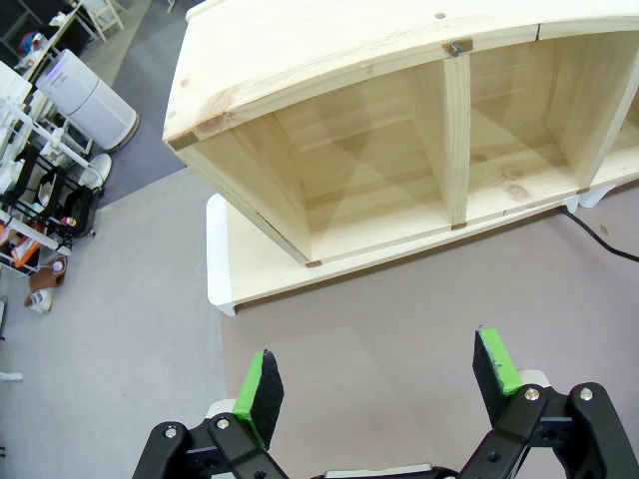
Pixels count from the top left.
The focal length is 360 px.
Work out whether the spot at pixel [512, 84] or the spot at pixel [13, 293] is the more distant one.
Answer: spot at pixel [13, 293]
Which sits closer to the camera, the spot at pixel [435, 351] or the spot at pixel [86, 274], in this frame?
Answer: spot at pixel [435, 351]
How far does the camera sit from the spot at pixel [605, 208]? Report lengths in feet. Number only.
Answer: 1.4
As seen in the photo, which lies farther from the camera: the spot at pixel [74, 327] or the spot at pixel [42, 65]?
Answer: spot at pixel [42, 65]
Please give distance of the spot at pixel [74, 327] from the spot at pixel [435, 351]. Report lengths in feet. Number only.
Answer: 6.2
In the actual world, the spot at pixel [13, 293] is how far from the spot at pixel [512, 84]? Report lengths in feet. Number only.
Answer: 9.7
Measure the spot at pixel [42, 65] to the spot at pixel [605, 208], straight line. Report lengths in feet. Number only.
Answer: 11.9
